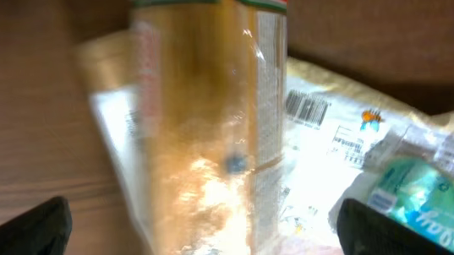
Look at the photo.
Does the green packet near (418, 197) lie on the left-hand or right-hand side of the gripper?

Right

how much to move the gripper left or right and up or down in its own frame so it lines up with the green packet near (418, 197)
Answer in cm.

12.9 centimetres to the right / 4.3 centimetres down

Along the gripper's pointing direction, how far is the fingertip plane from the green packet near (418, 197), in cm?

About 5.6 centimetres

